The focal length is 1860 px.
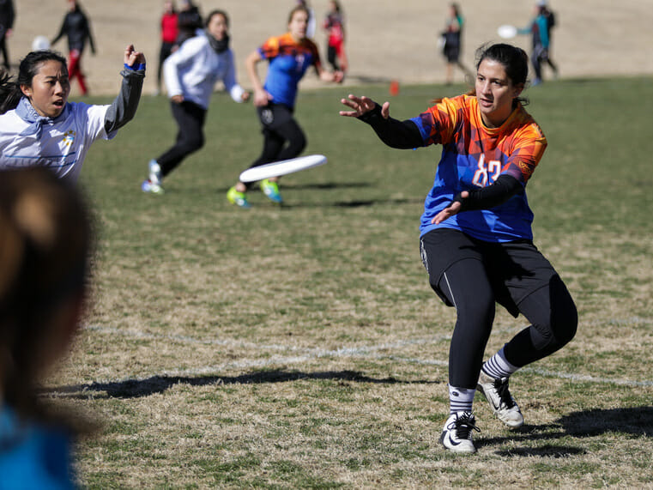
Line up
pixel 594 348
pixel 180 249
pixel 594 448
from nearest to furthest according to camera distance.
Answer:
pixel 594 448, pixel 594 348, pixel 180 249

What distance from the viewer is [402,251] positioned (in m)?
18.0

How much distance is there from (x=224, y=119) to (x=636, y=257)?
26.3 metres

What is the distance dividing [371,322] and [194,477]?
17.9 feet

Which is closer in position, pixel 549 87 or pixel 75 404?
pixel 75 404

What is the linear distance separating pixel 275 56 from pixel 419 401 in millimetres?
12475

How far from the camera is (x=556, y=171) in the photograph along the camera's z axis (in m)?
28.9

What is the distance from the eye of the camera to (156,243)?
18.3 metres

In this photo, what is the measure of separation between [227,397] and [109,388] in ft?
2.26

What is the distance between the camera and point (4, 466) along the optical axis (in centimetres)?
293

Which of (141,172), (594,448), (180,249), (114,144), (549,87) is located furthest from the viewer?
(549,87)

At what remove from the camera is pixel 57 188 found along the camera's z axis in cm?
300

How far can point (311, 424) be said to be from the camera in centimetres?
912

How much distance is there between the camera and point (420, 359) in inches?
449

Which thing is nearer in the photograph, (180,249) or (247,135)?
(180,249)

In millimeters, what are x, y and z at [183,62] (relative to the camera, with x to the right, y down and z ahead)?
(-1721, -2195, 22340)

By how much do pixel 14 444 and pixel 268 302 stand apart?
11.2 metres

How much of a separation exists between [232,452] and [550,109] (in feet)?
129

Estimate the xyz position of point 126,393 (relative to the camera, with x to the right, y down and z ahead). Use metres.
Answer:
(-1.07, 0.79, 9.94)

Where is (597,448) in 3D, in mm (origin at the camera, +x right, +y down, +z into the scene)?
(1251, 939, 8589)

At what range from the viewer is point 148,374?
10639 mm

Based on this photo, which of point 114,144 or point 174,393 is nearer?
point 174,393

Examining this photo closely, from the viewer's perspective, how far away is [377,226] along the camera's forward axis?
20298 millimetres
